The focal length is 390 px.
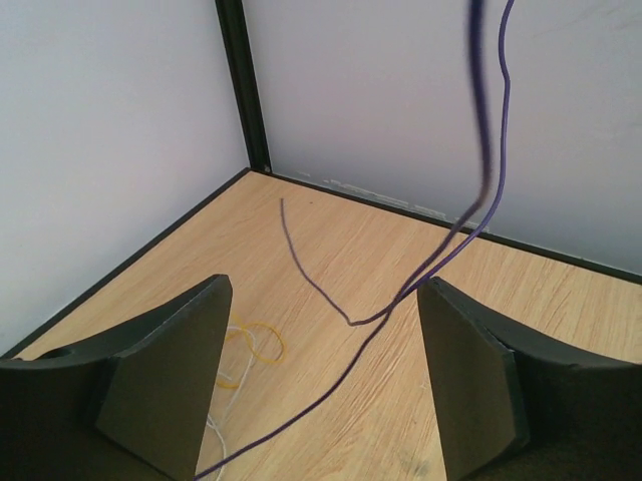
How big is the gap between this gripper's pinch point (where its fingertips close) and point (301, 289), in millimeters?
334

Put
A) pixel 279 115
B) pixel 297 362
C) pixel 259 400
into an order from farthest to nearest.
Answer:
pixel 279 115 → pixel 297 362 → pixel 259 400

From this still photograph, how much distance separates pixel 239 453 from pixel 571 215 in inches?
19.06

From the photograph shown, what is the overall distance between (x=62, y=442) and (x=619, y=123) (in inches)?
21.02

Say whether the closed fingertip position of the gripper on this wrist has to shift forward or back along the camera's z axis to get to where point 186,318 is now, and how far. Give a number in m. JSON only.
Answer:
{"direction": "back", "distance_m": 0.047}

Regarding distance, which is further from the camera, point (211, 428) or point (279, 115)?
point (279, 115)

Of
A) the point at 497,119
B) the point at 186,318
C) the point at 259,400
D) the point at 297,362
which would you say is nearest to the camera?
the point at 186,318

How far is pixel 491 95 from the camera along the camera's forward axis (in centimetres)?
47.2

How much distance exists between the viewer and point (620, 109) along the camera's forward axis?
0.41 meters

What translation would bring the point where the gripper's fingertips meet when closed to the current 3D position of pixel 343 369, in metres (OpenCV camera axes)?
(0.029, 0.111, 0.246)

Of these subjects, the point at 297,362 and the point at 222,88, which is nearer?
the point at 297,362

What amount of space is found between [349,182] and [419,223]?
0.584 feet

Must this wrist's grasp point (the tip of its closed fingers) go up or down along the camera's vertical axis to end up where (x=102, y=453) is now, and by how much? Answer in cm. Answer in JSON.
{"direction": "down", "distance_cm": 2.0}

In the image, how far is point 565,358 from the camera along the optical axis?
0.229ft

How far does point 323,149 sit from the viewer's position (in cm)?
67.1

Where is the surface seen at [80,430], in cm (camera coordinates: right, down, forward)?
(-3.9, 3.0, 6.2)

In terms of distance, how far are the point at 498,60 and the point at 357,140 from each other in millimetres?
233

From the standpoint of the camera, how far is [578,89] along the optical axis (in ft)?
1.38

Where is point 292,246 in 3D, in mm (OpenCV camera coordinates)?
(-40, 6, 539)

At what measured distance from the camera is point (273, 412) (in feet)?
1.21

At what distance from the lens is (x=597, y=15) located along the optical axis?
1.236ft

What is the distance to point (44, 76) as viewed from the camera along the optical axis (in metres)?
0.41

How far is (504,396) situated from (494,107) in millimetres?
481

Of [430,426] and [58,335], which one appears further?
[58,335]

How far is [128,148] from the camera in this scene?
1.718 ft

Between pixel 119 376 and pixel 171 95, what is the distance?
0.56 metres

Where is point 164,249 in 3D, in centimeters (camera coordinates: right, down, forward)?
(-22.3, 1.1, 55.5)
